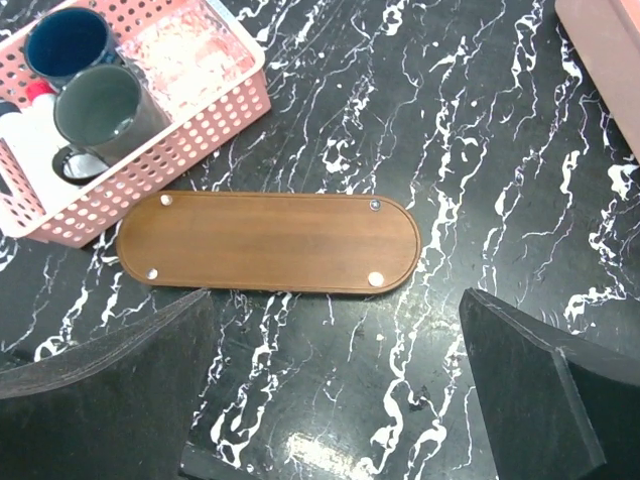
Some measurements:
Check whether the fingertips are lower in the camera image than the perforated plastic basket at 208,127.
yes
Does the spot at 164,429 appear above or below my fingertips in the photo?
below
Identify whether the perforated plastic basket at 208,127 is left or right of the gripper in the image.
left
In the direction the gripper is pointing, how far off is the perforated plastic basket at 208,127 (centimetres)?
approximately 30.2 cm
